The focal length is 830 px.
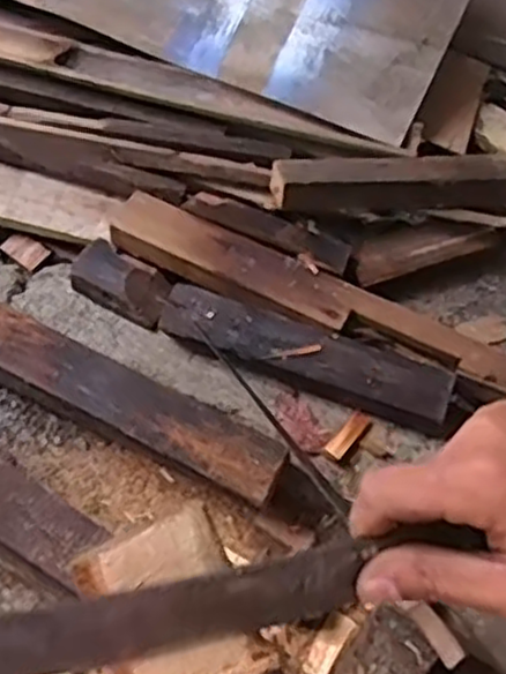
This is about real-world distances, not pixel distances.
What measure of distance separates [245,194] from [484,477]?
0.71 m

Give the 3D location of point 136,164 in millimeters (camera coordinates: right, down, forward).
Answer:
(-141, -211, 992)

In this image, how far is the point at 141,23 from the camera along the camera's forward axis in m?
1.04

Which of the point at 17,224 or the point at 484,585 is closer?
the point at 484,585

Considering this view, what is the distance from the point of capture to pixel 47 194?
997 millimetres

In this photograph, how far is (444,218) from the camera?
0.97m

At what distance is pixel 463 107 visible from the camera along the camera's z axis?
1089 mm

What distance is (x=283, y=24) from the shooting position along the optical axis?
1.01m

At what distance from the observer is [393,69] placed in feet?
3.29

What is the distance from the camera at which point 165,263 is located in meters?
0.95

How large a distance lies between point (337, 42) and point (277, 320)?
1.208 ft

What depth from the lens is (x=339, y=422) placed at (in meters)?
0.91

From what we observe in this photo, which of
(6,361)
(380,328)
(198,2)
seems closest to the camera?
(6,361)

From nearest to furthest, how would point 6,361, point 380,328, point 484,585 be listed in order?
point 484,585
point 6,361
point 380,328

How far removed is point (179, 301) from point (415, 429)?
0.28 m

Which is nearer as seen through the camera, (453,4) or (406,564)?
(406,564)

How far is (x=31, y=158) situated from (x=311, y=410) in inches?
17.93

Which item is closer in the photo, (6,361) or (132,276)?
(6,361)

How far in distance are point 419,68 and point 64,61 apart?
45.6 cm

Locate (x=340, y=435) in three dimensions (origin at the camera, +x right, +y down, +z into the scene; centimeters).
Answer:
(8.9, 10.1, 89.5)

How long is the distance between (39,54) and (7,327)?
42.2 centimetres

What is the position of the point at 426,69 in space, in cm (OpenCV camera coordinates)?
(21.1, -32.6, 100.3)

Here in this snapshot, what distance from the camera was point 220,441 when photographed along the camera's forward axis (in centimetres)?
79.3
